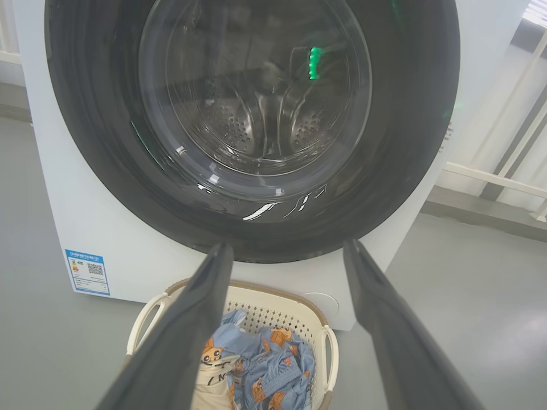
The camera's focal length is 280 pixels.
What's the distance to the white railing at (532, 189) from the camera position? About 1364mm.
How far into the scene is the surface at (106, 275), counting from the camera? About 551mm.
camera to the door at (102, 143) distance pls About 392mm.
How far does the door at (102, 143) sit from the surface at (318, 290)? About 438mm.
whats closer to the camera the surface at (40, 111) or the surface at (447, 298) The surface at (40, 111).
